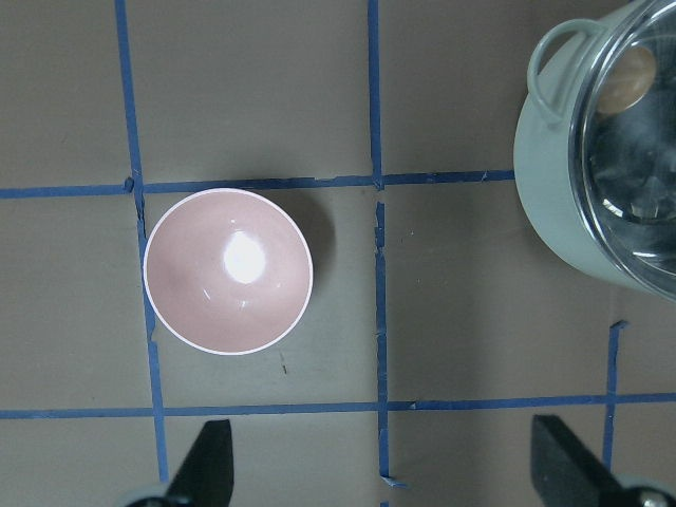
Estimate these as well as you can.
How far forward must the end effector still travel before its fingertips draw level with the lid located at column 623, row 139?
Something like 28.1 cm.
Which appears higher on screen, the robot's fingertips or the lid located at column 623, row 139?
In the picture, the lid located at column 623, row 139 appears higher than the robot's fingertips.
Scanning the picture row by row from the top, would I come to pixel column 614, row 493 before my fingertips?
No.
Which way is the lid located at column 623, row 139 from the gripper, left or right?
Pretty sure it's right.
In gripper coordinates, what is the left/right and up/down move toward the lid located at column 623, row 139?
It's 23.5 cm to the right and 13.0 cm up in the gripper's frame.
